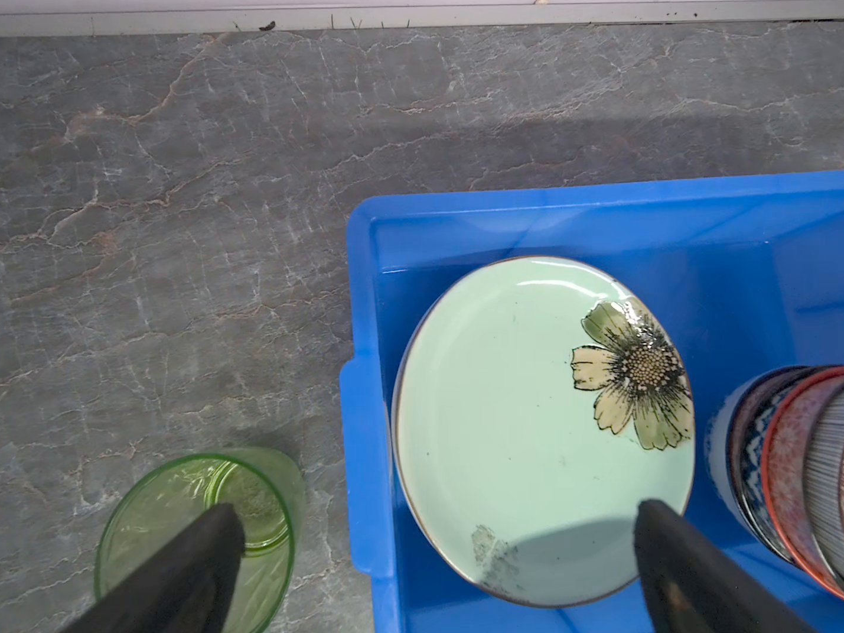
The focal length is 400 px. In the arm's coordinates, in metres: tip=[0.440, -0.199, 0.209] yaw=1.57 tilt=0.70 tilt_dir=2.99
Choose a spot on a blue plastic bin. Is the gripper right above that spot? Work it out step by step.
Blue plastic bin: pixel (798, 268)
Going straight down, the gripper lands at: (394, 454)
Error right in the image ≈ 0.323 m
Error up in the image ≈ 0.122 m
Image right, in the arm's axes = (cos(yaw), sin(yaw)) = (cos(1.57), sin(1.57)) = (0.001, 1.000)
Image up, in the arm's axes = (-sin(yaw), cos(yaw)) = (-1.000, 0.001)
Move = error right × image right + error up × image up = 0.323 × (0.001, 1.000) + 0.122 × (-1.000, 0.001) = (-0.122, 0.323) m
New position = tip + move = (0.440, -0.199) + (-0.122, 0.323) = (0.318, 0.124) m
Length of the move = √((-0.122)² + 0.323²) = 0.345 m
Lined up (within 0.02 m)? 0.345 ≥ 0.02, so no
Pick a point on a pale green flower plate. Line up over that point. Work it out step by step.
Pale green flower plate: pixel (542, 411)
Going straight down, the gripper lands at: (394, 454)
Error right in the image ≈ 0.099 m
Error up in the image ≈ 0.021 m
Image right, in the arm's axes = (cos(yaw), sin(yaw)) = (cos(1.57), sin(1.57)) = (0.001, 1.000)
Image up, in the arm's axes = (-sin(yaw), cos(yaw)) = (-1.000, 0.001)
Move = error right × image right + error up × image up = 0.099 × (0.001, 1.000) + 0.021 × (-1.000, 0.001) = (-0.021, 0.099) m
New position = tip + move = (0.440, -0.199) + (-0.021, 0.099) = (0.419, -0.100) m
Length of the move = √((-0.021)² + 0.099²) = 0.101 m
Lined up to begin with (within 0.02 m)? 0.101 ≥ 0.02, so no
